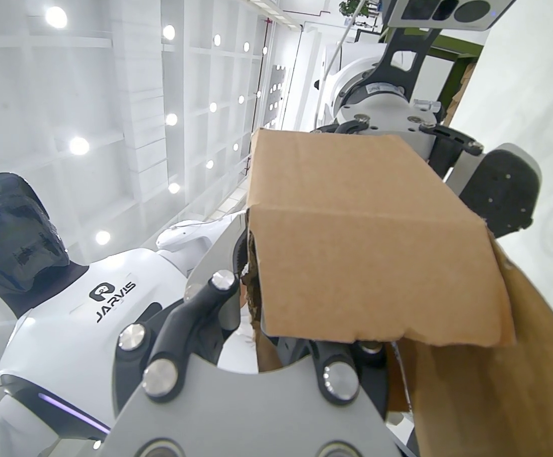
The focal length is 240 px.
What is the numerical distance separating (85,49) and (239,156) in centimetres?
421.0

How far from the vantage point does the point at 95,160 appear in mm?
3741

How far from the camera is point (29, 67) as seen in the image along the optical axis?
243.5cm

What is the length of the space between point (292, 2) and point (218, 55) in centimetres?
228.8

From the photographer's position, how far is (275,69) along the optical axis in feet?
20.251

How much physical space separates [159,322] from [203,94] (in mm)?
5776

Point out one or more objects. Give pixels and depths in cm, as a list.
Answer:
- carton (364, 249): 6.9 cm

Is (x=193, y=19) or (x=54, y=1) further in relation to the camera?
(x=193, y=19)

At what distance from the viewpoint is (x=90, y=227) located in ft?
12.712

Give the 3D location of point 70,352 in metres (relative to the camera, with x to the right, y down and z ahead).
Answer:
(-0.265, 0.161, 0.288)

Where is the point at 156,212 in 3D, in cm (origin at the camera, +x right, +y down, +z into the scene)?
(-255.1, -34.0, 490.8)

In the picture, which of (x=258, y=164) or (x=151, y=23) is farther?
(x=151, y=23)

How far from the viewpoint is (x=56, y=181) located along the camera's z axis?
10.501ft

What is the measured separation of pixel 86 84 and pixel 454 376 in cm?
481.6

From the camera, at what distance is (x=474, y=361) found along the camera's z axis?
0.066 meters

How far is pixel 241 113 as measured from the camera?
20.524 feet

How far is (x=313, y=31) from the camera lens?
5.336 metres

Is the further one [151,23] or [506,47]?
[151,23]
